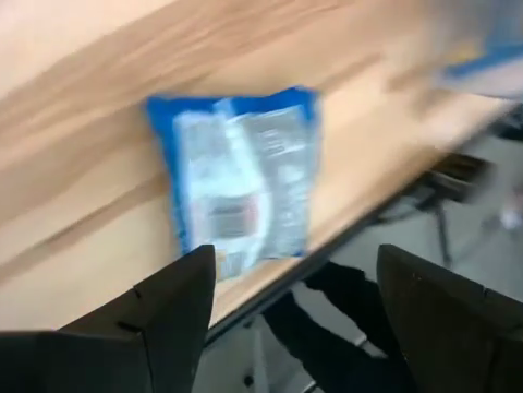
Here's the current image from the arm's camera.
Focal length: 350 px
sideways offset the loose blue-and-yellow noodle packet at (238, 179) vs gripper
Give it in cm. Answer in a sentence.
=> The TCP must translate sideways to align with the loose blue-and-yellow noodle packet at (238, 179), by 2.9 cm left.
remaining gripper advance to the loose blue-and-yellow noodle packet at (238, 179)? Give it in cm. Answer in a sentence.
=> Counting only the direction the gripper points, the loose blue-and-yellow noodle packet at (238, 179) is ahead of the jaw tips by 14.3 cm.
